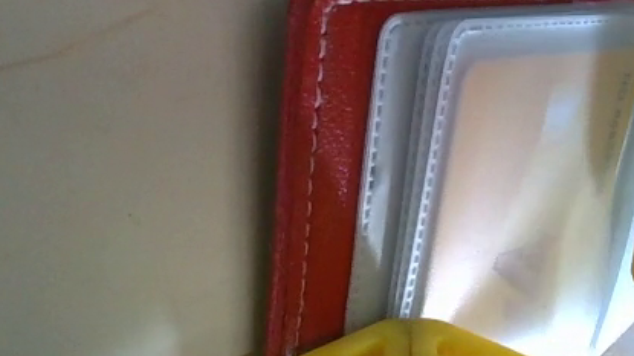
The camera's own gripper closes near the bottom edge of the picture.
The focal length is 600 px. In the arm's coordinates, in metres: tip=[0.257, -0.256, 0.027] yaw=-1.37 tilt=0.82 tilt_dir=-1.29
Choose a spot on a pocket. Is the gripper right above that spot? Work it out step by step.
Pocket: pixel (553, 176)
Spot straight below the gripper: (365, 320)
Gap right in the picture: about 0.042 m
Gap up in the picture: about 0.014 m
Picture right, in the arm's axes = (cos(yaw), sin(yaw)) = (cos(-1.37), sin(-1.37)) = (0.199, -0.980)
Picture up, in the arm's axes = (-sin(yaw), cos(yaw)) = (0.980, 0.199)
Move = gap right * picture right + gap up * picture up = 0.042 * (0.199, -0.980) + 0.014 * (0.980, 0.199) = (0.022, -0.038) m
Target = tip + move = (0.257, -0.256) + (0.022, -0.038) = (0.279, -0.294) m
Distance to move = sqrt(0.022^2 + (-0.038)^2) = 0.044 m
Lined up (within 0.02 m)? 0.044 >= 0.02, so no
